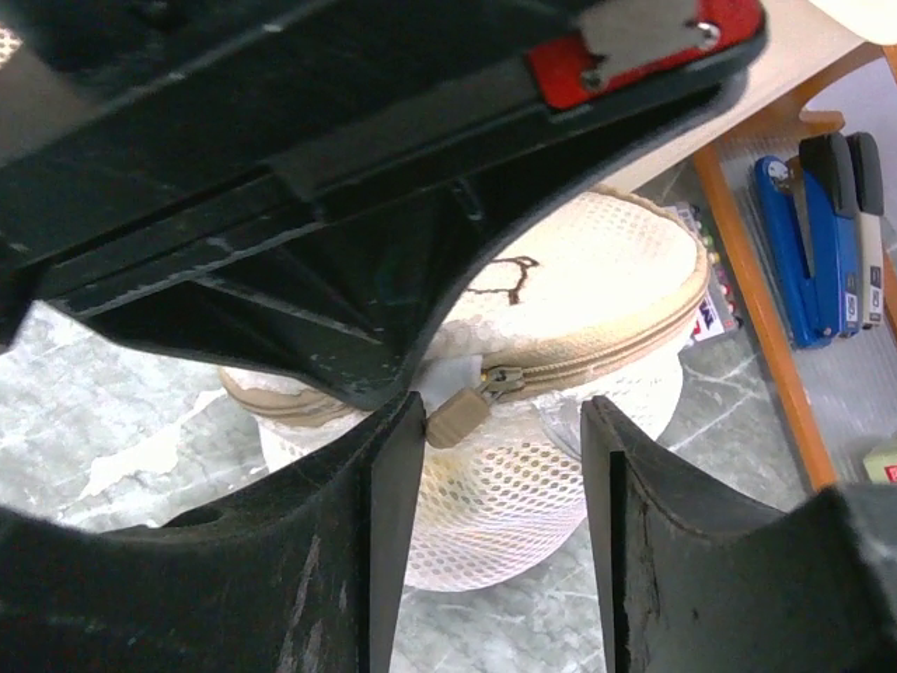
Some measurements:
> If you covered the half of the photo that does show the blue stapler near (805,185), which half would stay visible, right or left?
Left
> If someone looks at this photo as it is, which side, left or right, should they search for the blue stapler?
Right
